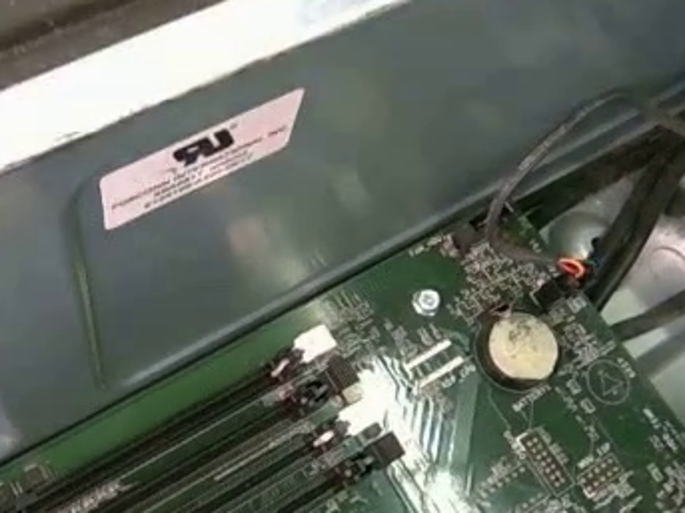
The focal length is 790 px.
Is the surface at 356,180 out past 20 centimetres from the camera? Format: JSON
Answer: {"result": false}
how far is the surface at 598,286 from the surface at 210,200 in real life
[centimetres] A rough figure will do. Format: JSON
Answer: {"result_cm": 17}
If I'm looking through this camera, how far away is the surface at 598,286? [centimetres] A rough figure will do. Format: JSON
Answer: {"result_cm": 26}
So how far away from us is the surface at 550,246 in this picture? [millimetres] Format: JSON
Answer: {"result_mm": 262}
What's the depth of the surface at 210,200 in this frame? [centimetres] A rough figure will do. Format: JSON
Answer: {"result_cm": 12}
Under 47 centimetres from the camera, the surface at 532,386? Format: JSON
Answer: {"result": true}
